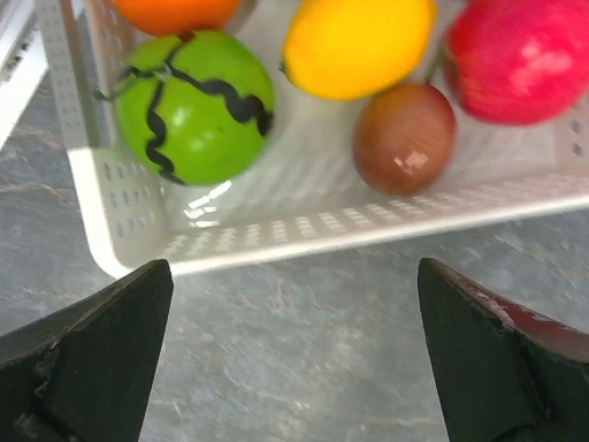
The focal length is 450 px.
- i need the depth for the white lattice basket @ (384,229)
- About 0.217 meters
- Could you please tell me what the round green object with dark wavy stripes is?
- It looks like a toy watermelon.
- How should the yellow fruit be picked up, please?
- Please come down from above with the gripper open, then close it gently around the sides of the fruit.
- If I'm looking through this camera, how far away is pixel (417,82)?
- About 0.270 meters
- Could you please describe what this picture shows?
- A white plastic basket holding several colorful toy-like fruits sits on a gray, stone-patterned surface, with two dark gripper fingers in the foreground.
